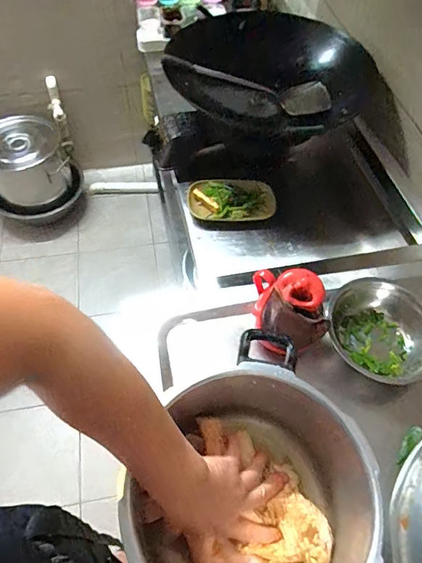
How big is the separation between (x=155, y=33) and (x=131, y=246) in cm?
84.2

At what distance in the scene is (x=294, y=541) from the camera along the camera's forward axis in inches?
18.03

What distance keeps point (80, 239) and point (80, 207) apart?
19.6 centimetres

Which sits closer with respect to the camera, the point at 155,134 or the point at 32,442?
the point at 155,134

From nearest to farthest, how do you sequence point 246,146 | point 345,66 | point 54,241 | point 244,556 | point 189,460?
point 189,460
point 244,556
point 345,66
point 246,146
point 54,241

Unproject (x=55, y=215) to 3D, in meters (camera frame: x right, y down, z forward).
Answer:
(-0.657, -0.280, 1.757)

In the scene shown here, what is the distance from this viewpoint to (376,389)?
2.037ft

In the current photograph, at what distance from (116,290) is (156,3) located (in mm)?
1064

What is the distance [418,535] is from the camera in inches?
18.85

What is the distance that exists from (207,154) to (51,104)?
87.9cm

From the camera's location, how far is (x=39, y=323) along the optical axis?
0.944 feet

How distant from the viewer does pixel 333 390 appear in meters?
0.63

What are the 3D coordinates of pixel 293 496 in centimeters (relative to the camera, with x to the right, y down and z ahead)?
(9.6, 25.2, 48.4)

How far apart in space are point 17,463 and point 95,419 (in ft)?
3.92

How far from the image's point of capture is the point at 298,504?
18.70 inches

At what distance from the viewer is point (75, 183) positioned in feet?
5.72

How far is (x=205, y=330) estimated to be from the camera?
2.138 ft

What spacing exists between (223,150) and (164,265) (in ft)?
2.55

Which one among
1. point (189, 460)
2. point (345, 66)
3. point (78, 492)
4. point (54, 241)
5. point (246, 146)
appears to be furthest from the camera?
point (54, 241)

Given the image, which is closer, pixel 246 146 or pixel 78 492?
pixel 246 146

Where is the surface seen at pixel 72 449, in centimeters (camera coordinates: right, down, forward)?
(-44.3, 53.9, 132.6)

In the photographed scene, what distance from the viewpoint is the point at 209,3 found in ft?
4.51

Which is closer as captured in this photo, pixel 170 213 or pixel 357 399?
pixel 357 399
